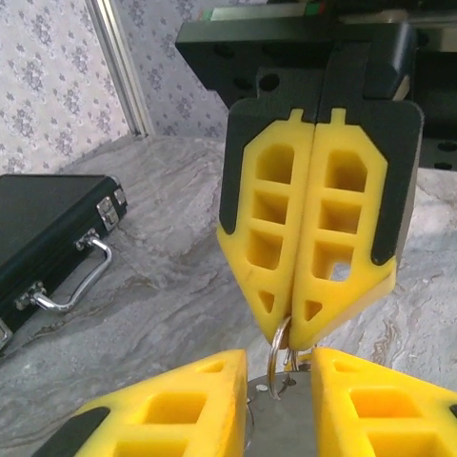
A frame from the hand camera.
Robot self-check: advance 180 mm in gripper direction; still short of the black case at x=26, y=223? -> Yes.
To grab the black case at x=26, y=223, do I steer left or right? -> left
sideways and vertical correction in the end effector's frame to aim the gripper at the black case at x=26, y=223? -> Left 288 mm; down 106 mm.
